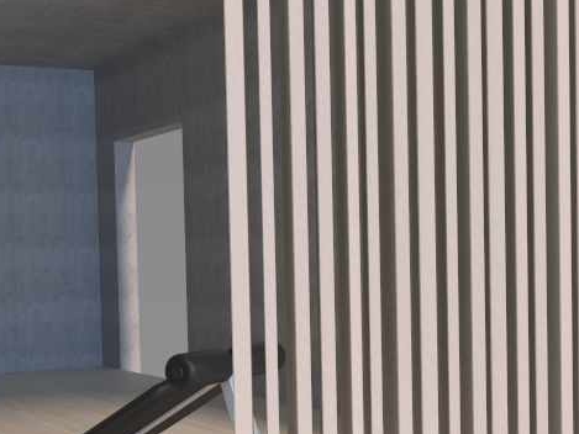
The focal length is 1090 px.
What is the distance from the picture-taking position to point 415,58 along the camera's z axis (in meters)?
1.10

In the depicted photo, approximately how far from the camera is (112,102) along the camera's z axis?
32.3 feet

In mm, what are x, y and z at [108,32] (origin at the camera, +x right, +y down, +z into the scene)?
(-1423, -1440, 8633)

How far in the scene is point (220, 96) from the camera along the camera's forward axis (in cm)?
804

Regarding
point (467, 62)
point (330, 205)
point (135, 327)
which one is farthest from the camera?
point (135, 327)

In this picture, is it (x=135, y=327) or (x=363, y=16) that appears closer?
(x=363, y=16)

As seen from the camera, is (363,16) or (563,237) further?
(563,237)

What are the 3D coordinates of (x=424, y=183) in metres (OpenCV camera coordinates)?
(0.13, -0.03, 1.09)

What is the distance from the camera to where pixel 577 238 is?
1196 mm

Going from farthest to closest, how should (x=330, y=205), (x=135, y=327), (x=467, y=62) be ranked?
1. (x=135, y=327)
2. (x=467, y=62)
3. (x=330, y=205)

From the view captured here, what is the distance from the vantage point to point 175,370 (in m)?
2.43

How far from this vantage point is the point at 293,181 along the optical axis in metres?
1.02

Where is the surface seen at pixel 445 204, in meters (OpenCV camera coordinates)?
(0.15, -0.01, 1.11)

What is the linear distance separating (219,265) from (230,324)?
1.50ft

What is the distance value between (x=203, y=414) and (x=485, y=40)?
580 centimetres

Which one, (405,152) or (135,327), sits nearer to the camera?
(405,152)

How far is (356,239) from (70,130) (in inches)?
368

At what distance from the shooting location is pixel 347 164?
105cm

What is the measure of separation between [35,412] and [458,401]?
6.23m

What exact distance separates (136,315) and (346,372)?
8.94 m

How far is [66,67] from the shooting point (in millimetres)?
10031

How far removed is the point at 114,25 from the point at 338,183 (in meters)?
7.55

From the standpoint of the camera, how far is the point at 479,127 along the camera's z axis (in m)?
1.12
